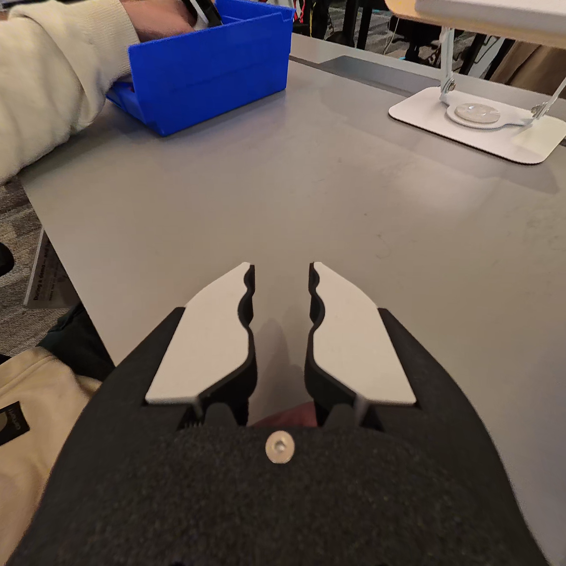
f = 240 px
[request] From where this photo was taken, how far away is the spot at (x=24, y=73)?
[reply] I'd estimate 26.4 centimeters.
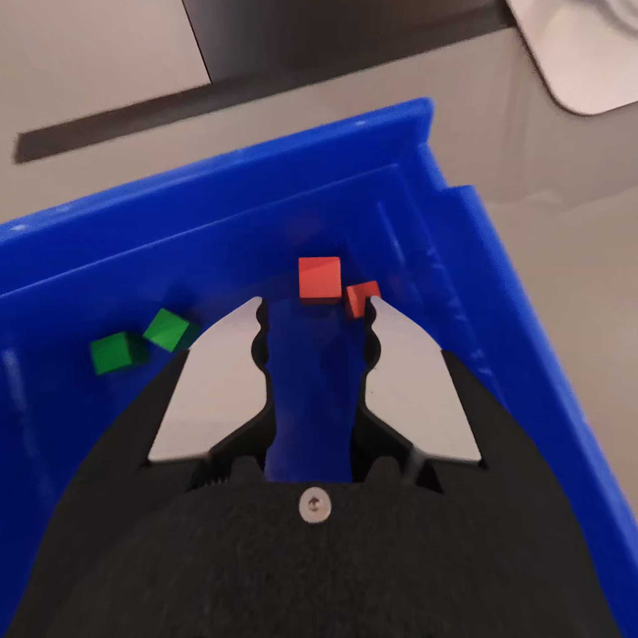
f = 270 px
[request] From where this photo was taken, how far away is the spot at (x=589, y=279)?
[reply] I'd estimate 19.8 centimeters.
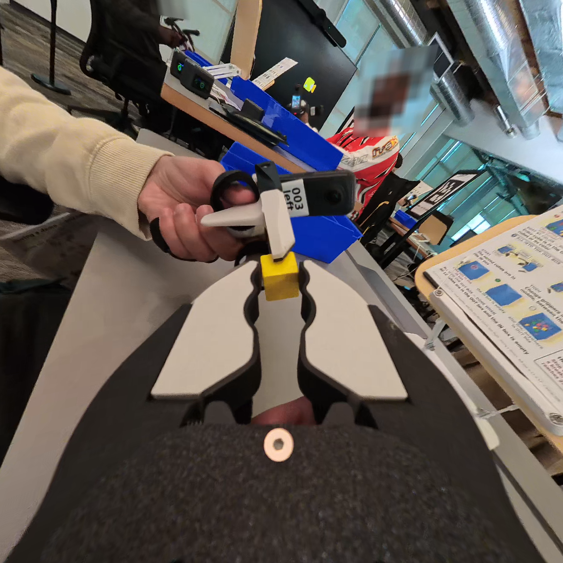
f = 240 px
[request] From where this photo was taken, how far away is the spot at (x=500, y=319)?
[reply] I'd estimate 34.4 centimeters.
